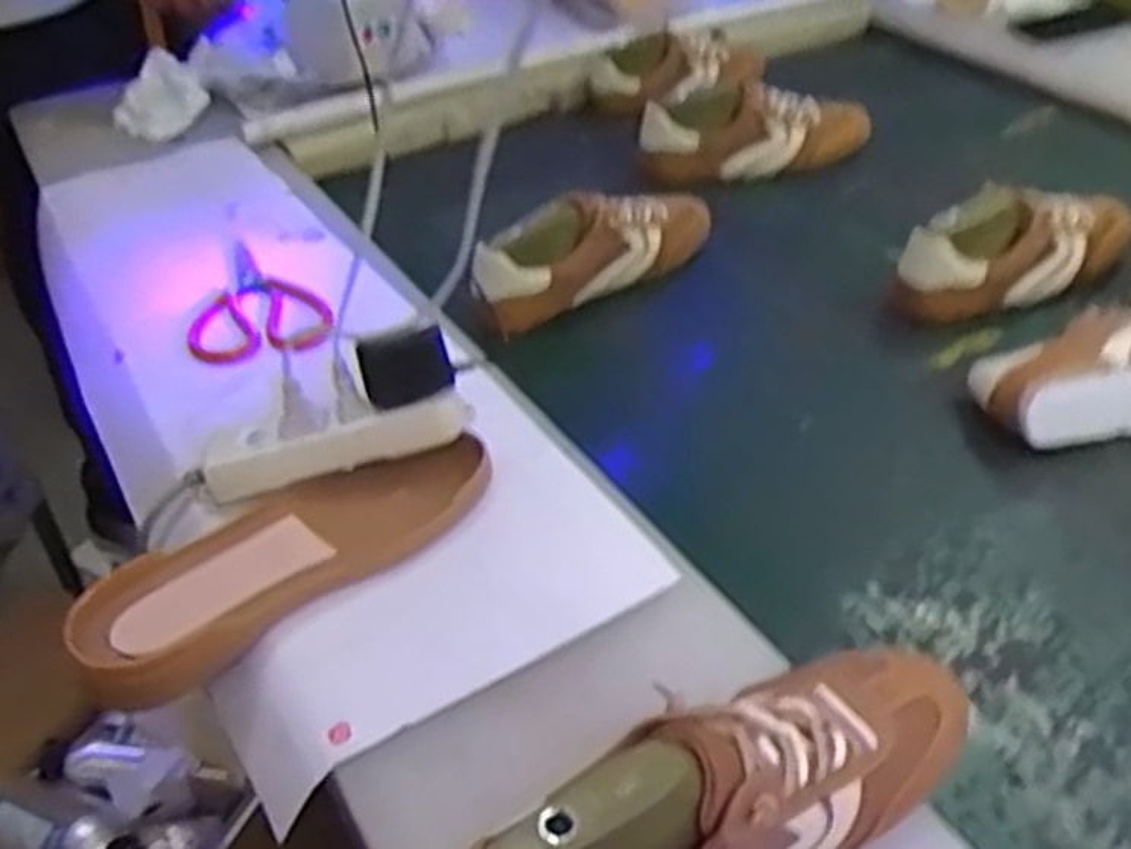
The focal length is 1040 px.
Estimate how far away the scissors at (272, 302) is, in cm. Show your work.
Edges: (216, 296), (313, 348)
Actual span parallel to the image plane ≈ 9.0 cm
Apparent span = sqrt((313 - 216)^2 + (348 - 296)^2) = 110 px
Depth = focal length * actual span / apparent span = 1040 * 9.0 / 110 = 85.1 cm
